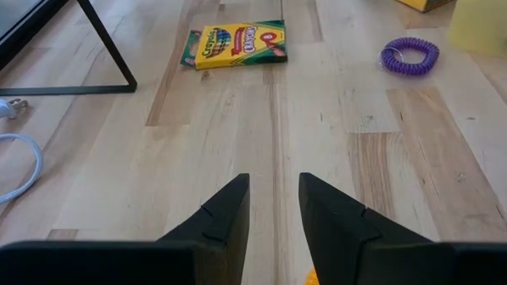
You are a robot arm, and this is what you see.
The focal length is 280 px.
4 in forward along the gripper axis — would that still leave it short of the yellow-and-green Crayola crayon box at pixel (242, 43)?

Yes.

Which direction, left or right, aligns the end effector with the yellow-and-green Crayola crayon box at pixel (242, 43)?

left

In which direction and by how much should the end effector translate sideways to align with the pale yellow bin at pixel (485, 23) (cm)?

18.9 right

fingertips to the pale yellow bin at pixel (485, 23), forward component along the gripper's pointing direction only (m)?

0.155

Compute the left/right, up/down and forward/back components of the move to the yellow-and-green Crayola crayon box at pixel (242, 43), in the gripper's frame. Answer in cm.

2.0 left, 4.7 up and 21.8 forward

